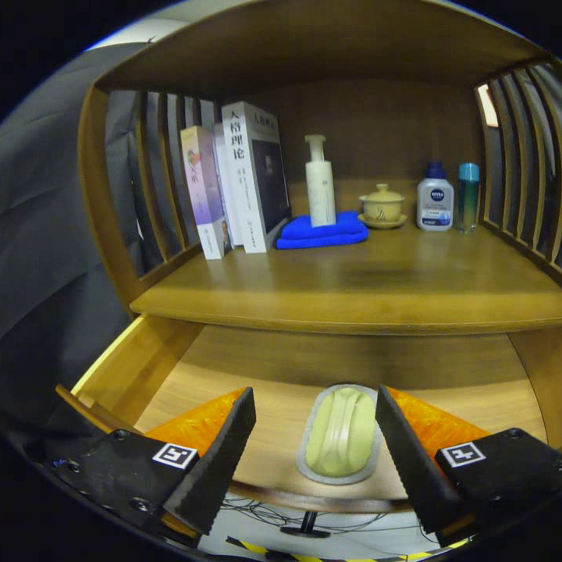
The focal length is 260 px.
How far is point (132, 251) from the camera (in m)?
0.667
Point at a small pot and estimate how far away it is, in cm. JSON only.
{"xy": [381, 204], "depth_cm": 37.4}
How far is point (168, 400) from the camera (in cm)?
25.2
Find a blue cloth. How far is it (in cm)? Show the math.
Position in the image: (343, 232)
Endpoints: (281, 233), (365, 226)
Size in pixels = sqrt((365 - 281)^2 + (233 - 226)^2) = 84 px
True size: about 12.3 cm
Depth = focal length * true size / size in pixels = 260 * 12.3 / 84 = 38.1 cm
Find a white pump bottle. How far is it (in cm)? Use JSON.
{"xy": [318, 166], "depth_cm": 35.3}
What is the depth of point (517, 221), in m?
0.286
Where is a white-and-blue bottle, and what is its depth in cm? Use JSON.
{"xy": [436, 200], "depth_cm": 35.6}
